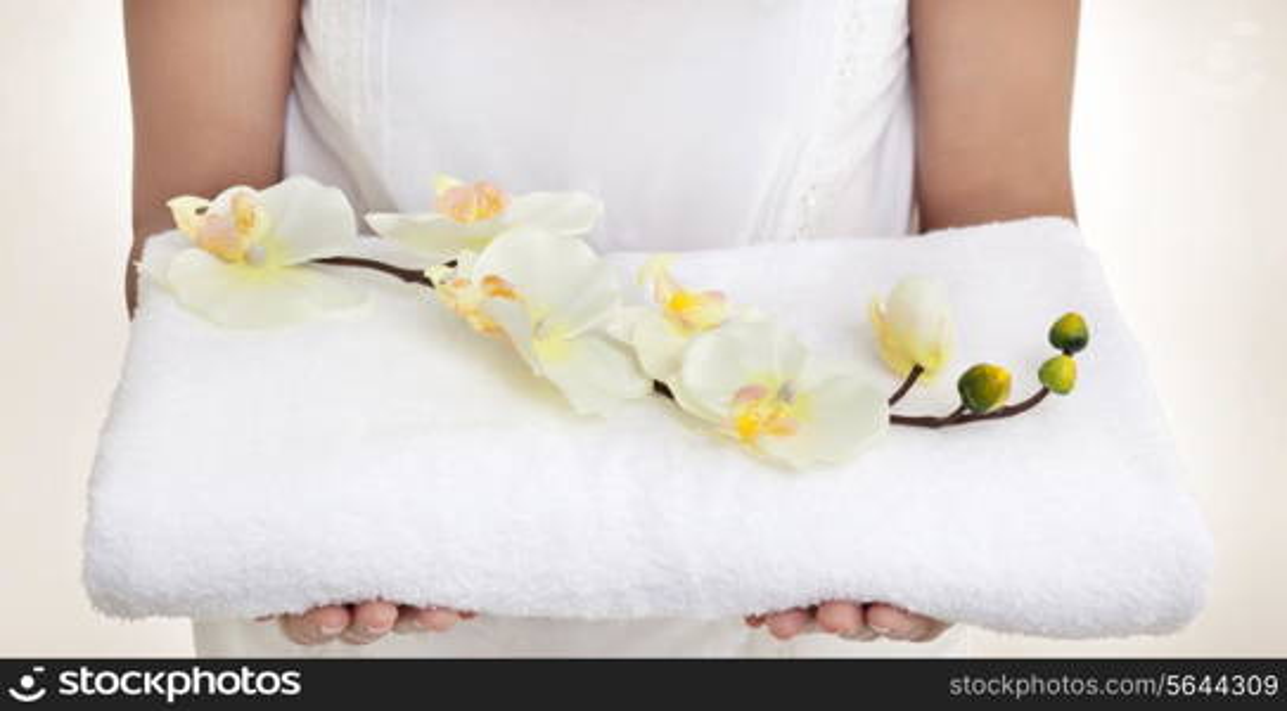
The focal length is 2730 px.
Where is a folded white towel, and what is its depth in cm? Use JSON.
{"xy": [645, 487], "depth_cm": 99.9}
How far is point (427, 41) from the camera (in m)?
1.19
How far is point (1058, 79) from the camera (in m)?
1.25
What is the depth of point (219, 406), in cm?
102.5
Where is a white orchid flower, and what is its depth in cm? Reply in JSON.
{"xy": [484, 216], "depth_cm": 108.6}
